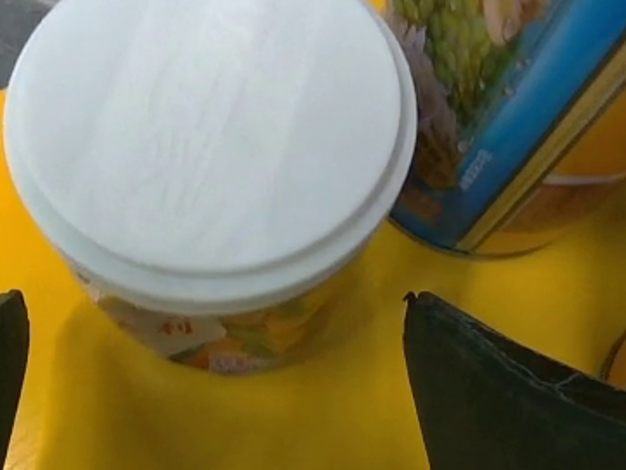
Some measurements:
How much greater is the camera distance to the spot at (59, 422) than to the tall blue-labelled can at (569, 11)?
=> 5.8 cm
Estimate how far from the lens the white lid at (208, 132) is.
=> 10.1 cm
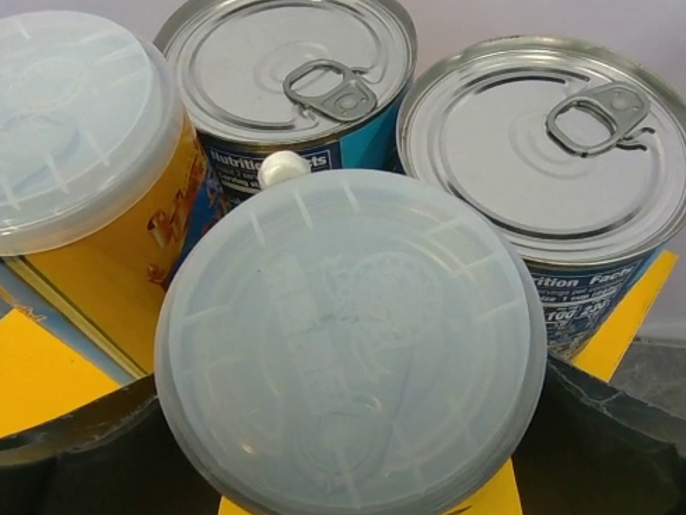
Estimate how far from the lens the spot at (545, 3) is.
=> 31.5 cm
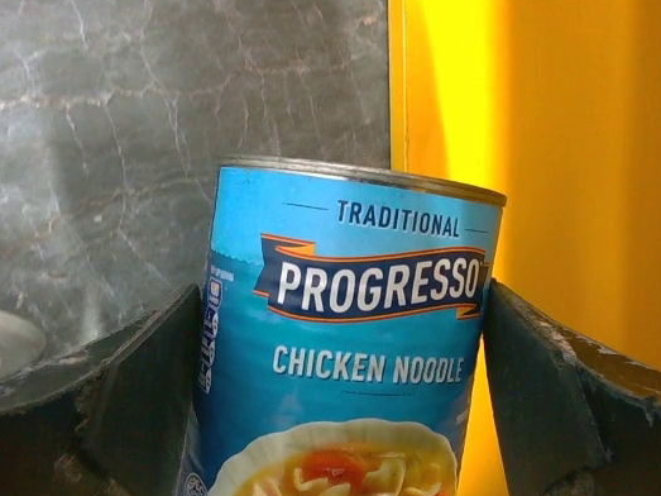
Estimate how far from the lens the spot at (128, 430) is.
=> 9.4 cm
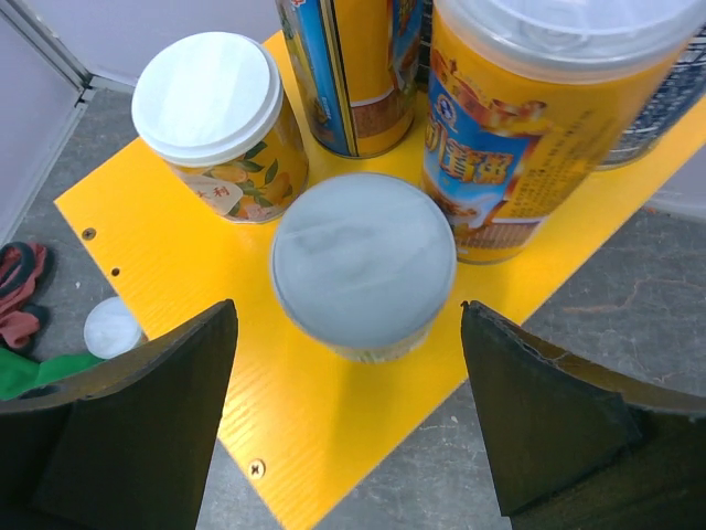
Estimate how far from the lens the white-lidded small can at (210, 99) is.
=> 17.9 cm
